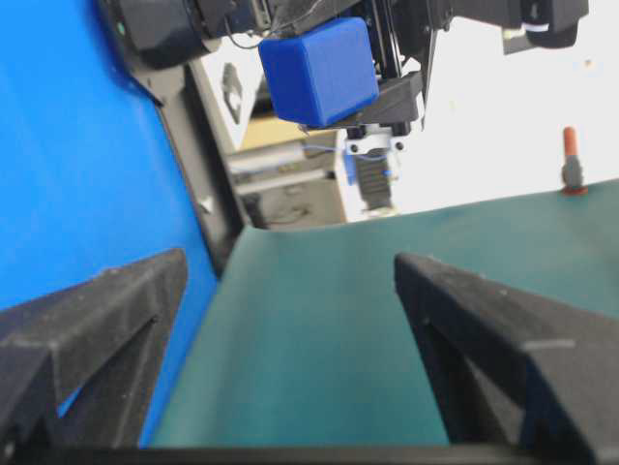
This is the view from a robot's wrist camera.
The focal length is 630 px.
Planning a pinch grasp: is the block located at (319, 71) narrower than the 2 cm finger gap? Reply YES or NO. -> NO
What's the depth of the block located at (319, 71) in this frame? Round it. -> 28 cm
